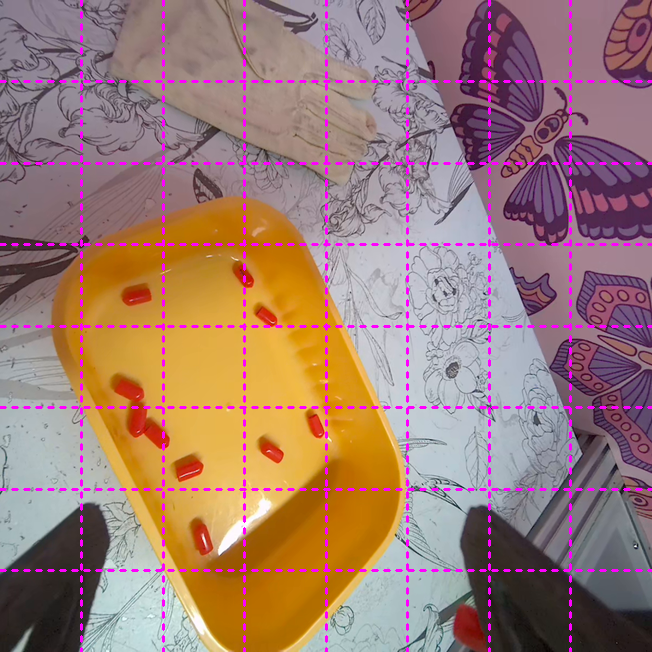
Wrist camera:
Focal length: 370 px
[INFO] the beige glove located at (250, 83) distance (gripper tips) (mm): 352
